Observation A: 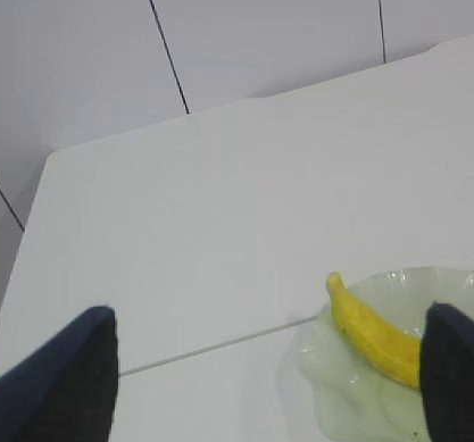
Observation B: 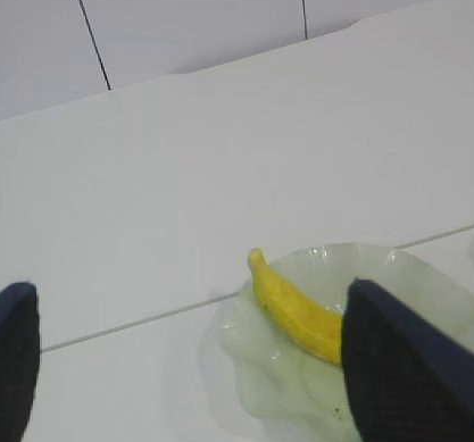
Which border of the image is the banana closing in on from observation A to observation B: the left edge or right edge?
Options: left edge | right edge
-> left edge
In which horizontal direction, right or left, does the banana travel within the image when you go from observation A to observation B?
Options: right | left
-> left
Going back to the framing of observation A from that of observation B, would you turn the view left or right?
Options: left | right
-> left
